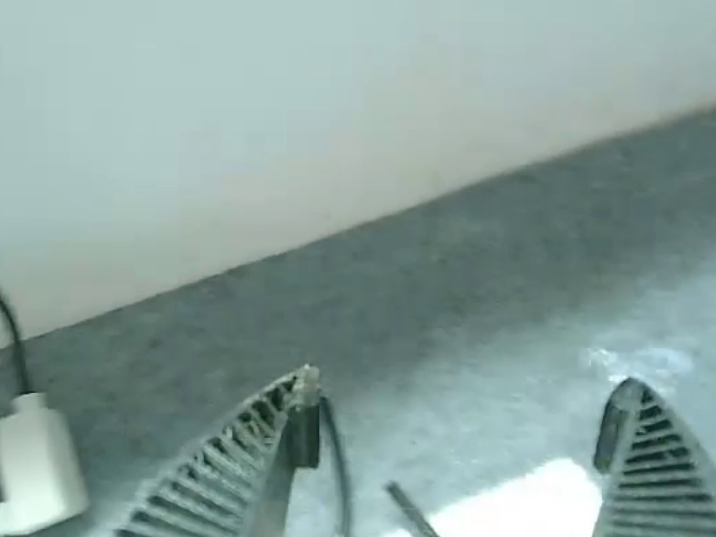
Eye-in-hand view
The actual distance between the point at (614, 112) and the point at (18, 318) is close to 34.7 cm.
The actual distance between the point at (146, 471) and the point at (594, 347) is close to 21.9 cm.
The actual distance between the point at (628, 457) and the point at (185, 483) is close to 6.7 cm.
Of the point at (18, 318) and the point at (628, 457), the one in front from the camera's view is the point at (628, 457).
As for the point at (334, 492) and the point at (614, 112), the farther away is the point at (614, 112).
